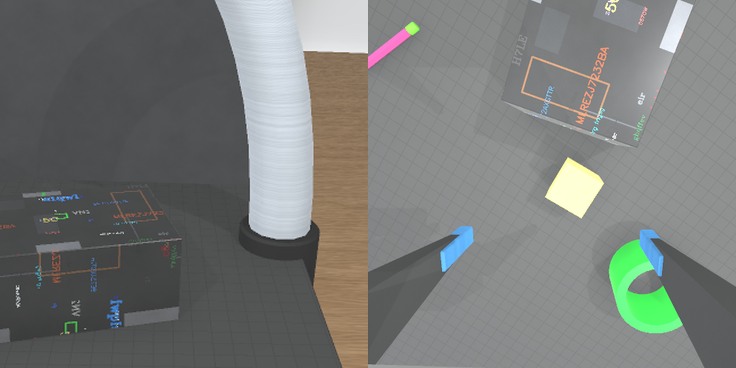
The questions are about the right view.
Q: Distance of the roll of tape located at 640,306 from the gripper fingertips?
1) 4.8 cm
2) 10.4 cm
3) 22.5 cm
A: 3
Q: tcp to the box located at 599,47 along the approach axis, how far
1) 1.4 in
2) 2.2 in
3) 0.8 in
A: 2
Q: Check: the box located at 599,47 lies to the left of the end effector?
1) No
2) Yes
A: 1
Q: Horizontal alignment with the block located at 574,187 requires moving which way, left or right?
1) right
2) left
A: 1
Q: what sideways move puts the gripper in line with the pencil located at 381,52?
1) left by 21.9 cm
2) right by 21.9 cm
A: 1
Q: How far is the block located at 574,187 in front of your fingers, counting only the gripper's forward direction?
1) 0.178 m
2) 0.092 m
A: 2
